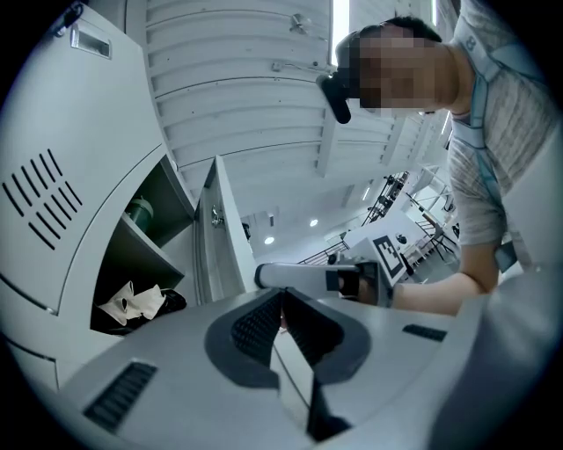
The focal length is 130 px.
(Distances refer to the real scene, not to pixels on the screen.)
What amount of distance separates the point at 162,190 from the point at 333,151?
1.819 m

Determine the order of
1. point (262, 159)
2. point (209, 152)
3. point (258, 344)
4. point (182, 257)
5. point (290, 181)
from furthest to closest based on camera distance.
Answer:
point (290, 181), point (262, 159), point (209, 152), point (182, 257), point (258, 344)

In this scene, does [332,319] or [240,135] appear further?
[240,135]

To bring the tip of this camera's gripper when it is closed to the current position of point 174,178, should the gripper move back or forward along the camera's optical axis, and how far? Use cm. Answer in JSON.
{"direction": "forward", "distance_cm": 21.3}

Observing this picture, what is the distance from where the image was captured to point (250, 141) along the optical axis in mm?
1233

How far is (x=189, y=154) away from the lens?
106.3 centimetres

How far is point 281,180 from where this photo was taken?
1.723 meters

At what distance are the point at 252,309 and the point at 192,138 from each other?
58.90 inches

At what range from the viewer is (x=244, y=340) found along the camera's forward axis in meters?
0.066

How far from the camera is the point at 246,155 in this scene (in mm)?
1323

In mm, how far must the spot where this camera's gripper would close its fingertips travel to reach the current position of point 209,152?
1499

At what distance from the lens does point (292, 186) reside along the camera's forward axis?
1.723 meters

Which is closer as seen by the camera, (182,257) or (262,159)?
(182,257)

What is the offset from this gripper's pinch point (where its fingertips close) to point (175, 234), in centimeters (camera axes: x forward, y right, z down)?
(29.2, -37.5, -3.4)

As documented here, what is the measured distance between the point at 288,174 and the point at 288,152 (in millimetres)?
295

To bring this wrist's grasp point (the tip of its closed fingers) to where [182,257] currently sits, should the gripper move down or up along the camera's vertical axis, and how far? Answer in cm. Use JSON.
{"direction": "down", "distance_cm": 3.5}

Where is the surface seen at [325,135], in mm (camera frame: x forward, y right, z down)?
(1433, 566, -1166)

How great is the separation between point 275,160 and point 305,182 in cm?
51.2

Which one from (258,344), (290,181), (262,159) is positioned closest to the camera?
(258,344)

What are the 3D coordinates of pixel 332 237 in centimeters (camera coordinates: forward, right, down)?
(588.7, 243.6, 42.2)

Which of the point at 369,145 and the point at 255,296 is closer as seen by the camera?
the point at 255,296

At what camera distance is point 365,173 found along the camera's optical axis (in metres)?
2.003

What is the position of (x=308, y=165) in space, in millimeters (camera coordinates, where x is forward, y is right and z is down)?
(1730, 394, -874)

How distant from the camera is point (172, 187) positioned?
0.333 metres

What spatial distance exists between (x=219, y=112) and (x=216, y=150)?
366 mm

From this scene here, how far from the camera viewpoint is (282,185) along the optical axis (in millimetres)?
1714

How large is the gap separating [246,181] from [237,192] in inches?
7.04
